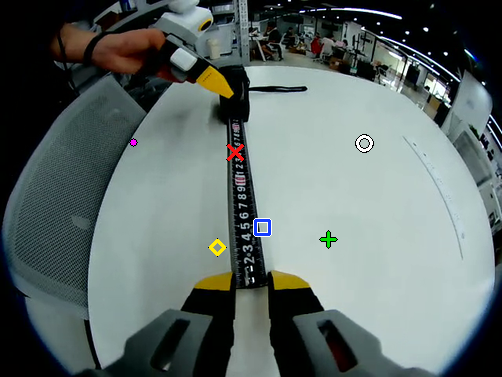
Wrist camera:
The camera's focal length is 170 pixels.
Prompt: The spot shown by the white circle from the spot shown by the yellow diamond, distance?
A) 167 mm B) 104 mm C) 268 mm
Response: C

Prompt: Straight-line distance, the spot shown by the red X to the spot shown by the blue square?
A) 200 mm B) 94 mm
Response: B

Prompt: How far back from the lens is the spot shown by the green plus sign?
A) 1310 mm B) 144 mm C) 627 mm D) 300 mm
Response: B

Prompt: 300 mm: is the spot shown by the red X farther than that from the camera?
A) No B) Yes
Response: A

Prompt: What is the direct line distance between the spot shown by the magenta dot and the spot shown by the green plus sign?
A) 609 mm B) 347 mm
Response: B

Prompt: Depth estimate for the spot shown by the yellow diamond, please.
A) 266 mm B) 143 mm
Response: B

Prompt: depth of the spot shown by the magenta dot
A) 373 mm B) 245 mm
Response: B

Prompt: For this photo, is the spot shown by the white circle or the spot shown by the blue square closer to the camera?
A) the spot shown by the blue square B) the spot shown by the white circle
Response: A

